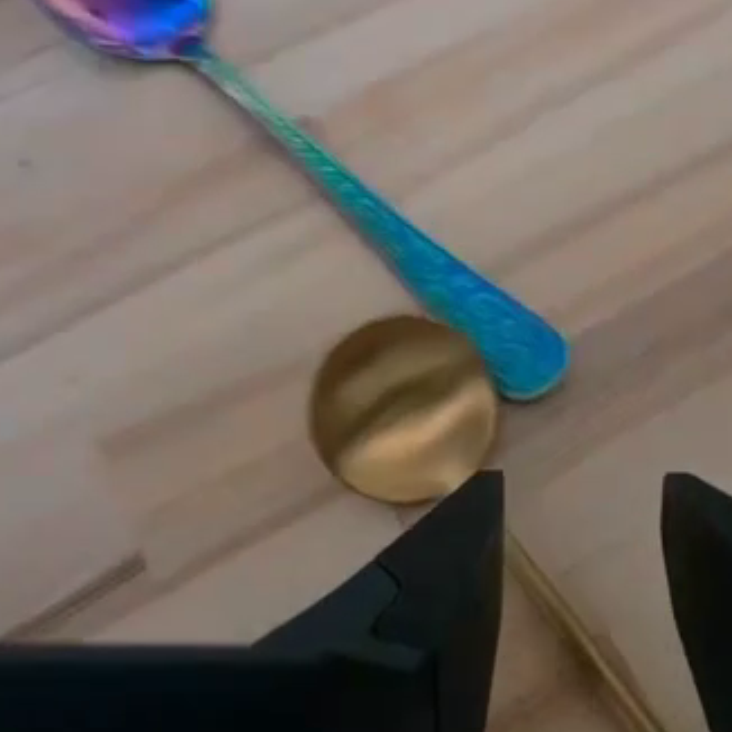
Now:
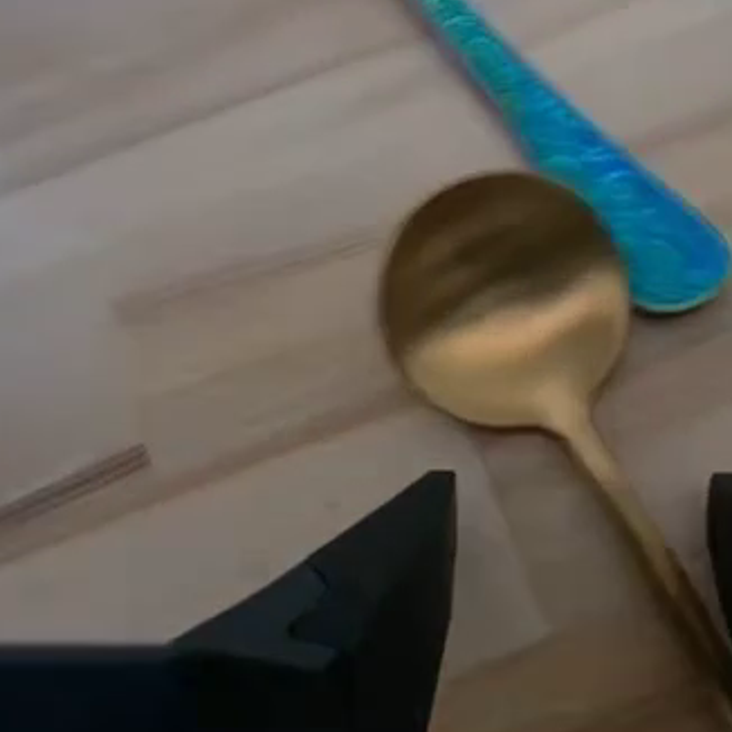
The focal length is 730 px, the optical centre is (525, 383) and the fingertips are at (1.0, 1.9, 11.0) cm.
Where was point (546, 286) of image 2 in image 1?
[435, 396]
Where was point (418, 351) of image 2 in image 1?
[346, 458]
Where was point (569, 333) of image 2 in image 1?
[455, 427]
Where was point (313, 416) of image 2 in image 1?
[270, 512]
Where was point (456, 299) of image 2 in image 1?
[367, 414]
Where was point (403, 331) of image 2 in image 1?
[330, 443]
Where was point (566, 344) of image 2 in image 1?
[455, 435]
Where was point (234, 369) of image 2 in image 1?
[202, 484]
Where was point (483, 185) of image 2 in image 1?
[376, 328]
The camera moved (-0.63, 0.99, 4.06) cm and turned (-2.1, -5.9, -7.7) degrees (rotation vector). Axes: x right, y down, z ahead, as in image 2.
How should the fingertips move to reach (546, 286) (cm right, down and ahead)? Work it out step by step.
Same point in image 1: (435, 396)
Lens distortion: small
Without the rotation = (435, 396) rotated by (2.1, 5.9, 7.7) degrees = (511, 362)
Parallax in y = 362 - 286 = 76 px
Pixels from centre = 362 - 383 = -21 px
Depth = (focal length · move down - pixels from centre · move ahead) / parallax = (730 · 0.99 - (-21) · 4.06) / 76 = (722.7 - (-85.26)) / 76 = 807.96 / 76 = 10.6 cm
Right of the camera = (x - centre x) · depth / focal length = (546 - 525) · 10.6 / 730 = 0.3 cm
Down from the camera = (y - centre y) · depth / focal length = (286 - 383) · 10.6 / 730 = -1.4 cm
Offset = (right, down, depth) - fingertips = (0.3, -1.4, 10.6) - (1.0, 1.9, 11.0) = (-0.7, -3.3, -0.4) cm
Would closing now pinch that exact spot? no
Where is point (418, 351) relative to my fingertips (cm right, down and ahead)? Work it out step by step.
Same point in image 1: (346, 458)
Lens distortion: small
Without the rotation = (346, 458) rotated by (2.1, 5.9, 7.7) degrees = (418, 411)
Parallax in y = 411 - 351 = 60 px
Pixels from centre = 411 - 383 = 28 px
Depth = (focal length · move down - pixels from centre · move ahead) / parallax = (730 · 0.99 - 28 · 4.06) / 60 = (722.7 - 113.68) / 60 = 609.02 / 60 = 10.2 cm
Right of the camera = (x - centre x) · depth / focal length = (418 - 525) · 10.2 / 730 = -1.5 cm
Down from the camera = (y - centre y) · depth / focal length = (351 - 383) · 10.2 / 730 = -0.4 cm
Offset = (right, down, depth) - fingertips = (-1.5, -0.4, 10.2) - (1.0, 1.9, 11.0) = (-2.5, -2.3, -0.8) cm
Would closing now pinch that exact spot? no
